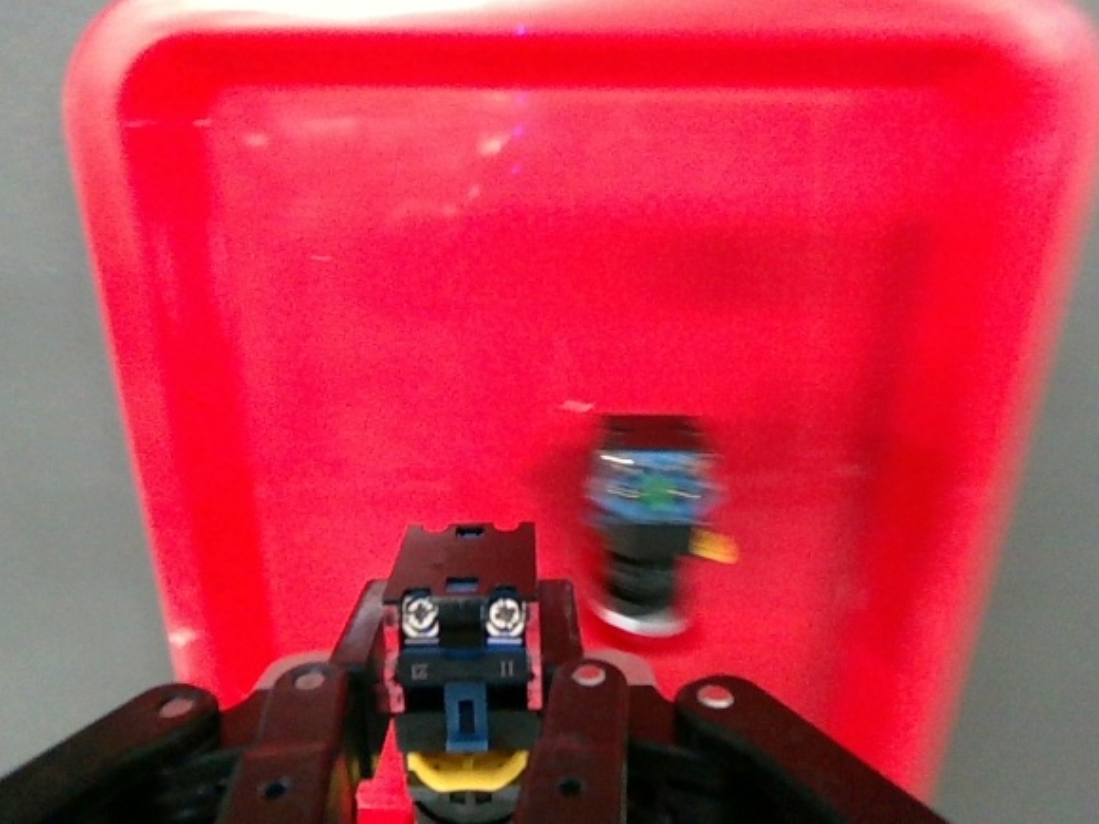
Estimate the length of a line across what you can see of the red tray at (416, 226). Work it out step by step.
Real span ≈ 27.1 cm
Opposite edges: (97, 273), (1032, 393)
Span in the image = sqrt((1032 - 97)^2 + (393 - 273)^2) = 943 px
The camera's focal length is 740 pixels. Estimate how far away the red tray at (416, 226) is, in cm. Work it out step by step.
Depth = focal length * real span / span in the image = 740 * 27.1 / 943 = 21.3 cm
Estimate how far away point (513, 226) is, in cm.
22.2
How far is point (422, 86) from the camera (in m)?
0.209
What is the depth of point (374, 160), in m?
0.216
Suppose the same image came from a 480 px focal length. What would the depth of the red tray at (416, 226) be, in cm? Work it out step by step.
Depth = focal length * real span / span in the image = 480 * 27.1 / 943 = 13.8 cm
